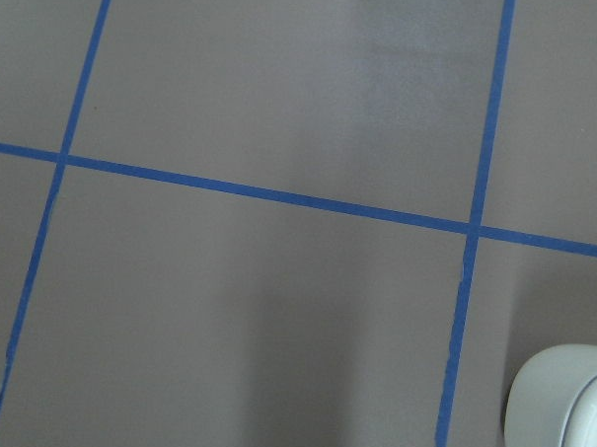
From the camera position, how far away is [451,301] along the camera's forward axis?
1.285 feet

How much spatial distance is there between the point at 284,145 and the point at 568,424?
0.31 metres

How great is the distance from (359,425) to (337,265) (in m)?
0.14

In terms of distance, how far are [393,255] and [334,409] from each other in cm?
14.3

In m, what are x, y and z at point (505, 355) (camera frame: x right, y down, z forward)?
(0.174, 0.111, 0.380)

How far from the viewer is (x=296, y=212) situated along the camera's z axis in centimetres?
42.1

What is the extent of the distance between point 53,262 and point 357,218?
0.975ft

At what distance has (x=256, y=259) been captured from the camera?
42.1 centimetres

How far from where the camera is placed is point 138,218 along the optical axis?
442mm

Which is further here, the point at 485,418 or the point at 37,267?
the point at 37,267

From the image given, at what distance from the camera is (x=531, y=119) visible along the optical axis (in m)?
0.40

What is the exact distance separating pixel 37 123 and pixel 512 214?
470 mm

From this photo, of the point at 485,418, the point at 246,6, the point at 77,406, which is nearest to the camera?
the point at 485,418

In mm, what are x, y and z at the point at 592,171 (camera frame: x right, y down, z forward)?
(254, -45, 390)

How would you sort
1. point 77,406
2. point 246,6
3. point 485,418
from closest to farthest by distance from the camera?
point 485,418 → point 77,406 → point 246,6

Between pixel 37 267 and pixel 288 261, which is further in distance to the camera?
pixel 37 267

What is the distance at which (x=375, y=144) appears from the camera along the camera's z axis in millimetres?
419

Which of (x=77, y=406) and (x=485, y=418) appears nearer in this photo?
(x=485, y=418)

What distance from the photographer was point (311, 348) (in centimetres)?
40.3

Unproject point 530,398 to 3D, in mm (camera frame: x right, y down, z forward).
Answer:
(163, 123, 317)

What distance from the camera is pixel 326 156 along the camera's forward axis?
0.42m

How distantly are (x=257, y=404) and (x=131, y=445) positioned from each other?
0.12 m

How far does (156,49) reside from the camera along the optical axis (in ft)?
1.52
